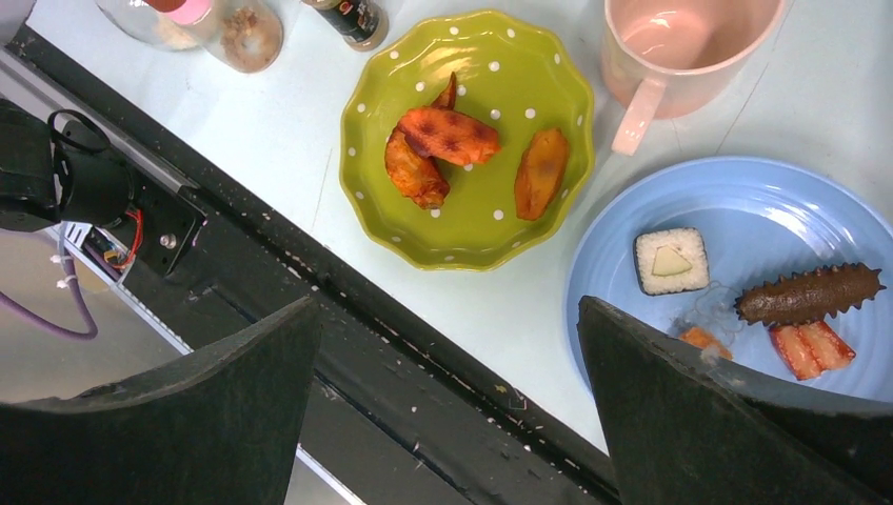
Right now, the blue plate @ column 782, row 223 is 256 mm from the gripper tips.
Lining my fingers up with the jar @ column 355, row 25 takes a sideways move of 73 mm left.
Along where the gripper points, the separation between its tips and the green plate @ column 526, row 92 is 223 mm.
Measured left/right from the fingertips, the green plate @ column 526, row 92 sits 56 mm right.
